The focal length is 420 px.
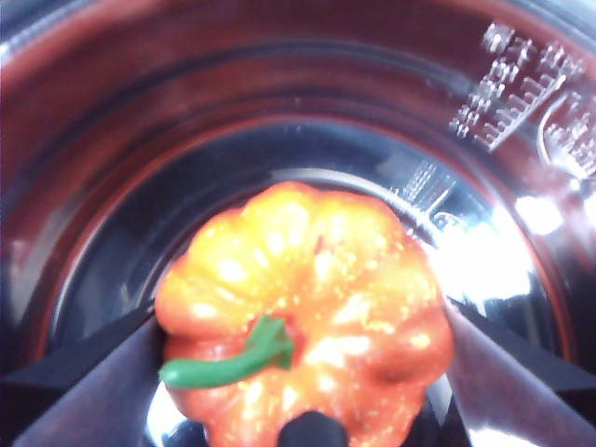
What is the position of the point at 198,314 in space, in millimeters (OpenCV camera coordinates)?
(-26, 22, 101)

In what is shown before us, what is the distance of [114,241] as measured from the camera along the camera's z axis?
0.16 meters

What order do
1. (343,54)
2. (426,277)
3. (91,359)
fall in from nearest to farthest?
1. (91,359)
2. (426,277)
3. (343,54)

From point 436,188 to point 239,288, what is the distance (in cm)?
9.9

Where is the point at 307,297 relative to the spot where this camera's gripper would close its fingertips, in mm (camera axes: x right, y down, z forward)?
(1, -7, -29)

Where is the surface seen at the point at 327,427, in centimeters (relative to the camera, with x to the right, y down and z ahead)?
(0.4, 4.2, 8.7)

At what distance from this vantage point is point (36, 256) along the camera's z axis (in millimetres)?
136

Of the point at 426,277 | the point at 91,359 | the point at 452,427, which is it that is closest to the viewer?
the point at 91,359

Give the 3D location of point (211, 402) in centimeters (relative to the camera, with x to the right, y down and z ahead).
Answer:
(-2.3, 4.4, 10.2)

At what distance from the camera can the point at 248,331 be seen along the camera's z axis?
4.02 inches

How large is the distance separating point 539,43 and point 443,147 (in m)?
0.05

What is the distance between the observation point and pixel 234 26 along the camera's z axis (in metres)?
0.12

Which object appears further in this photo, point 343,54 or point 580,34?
point 343,54

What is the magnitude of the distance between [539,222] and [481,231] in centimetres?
2.1

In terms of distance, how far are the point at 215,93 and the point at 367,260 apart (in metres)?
0.08

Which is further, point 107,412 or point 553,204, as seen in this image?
point 553,204

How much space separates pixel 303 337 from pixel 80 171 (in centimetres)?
9.4

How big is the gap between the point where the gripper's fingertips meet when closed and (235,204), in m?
0.07

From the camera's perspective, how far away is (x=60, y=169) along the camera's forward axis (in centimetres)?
13.2

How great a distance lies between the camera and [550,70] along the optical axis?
116mm

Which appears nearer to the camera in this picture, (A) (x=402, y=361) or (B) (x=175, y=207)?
(A) (x=402, y=361)

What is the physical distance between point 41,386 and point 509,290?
0.15m

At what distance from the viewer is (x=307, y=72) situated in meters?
0.14

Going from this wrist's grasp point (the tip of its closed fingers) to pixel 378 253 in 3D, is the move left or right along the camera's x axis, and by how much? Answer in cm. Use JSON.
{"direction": "right", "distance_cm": 1.9}

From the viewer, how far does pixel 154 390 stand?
4.78 inches

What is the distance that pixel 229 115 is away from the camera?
0.16 m

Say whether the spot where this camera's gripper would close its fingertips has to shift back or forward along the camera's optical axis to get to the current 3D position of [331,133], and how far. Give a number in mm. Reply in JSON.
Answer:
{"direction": "forward", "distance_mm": 34}
